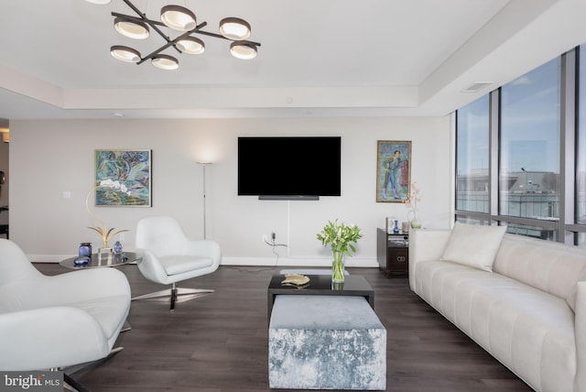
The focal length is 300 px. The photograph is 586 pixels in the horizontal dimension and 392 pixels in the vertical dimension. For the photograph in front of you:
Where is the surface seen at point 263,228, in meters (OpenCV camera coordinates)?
(-0.48, 0.53, 4.84)

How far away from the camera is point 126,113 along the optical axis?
448cm

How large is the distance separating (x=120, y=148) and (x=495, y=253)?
17.4ft

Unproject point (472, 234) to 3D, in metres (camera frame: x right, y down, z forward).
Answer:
(1.80, 0.39, 2.99)

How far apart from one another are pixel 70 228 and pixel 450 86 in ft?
19.5

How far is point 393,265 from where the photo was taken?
419cm

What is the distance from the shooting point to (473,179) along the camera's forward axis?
434 cm

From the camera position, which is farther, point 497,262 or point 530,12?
point 497,262

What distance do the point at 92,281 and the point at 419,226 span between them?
376 centimetres

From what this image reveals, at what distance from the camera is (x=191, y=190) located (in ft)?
15.9

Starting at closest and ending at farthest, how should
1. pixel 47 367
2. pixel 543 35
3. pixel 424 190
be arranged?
1. pixel 47 367
2. pixel 543 35
3. pixel 424 190

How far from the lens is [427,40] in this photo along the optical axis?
289 centimetres

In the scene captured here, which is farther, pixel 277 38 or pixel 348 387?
pixel 277 38

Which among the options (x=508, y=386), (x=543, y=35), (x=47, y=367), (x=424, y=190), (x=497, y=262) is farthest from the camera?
(x=424, y=190)

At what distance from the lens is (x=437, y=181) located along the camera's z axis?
4742 millimetres

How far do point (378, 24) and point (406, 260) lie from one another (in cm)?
300

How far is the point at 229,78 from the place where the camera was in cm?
380

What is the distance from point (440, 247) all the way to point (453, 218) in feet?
5.63

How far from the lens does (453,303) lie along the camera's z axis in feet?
8.16

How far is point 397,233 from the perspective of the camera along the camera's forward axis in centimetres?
433

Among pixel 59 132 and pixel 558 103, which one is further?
pixel 59 132

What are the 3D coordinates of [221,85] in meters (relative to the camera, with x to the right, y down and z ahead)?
(-0.98, -1.51, 4.08)

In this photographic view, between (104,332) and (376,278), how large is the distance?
10.8ft
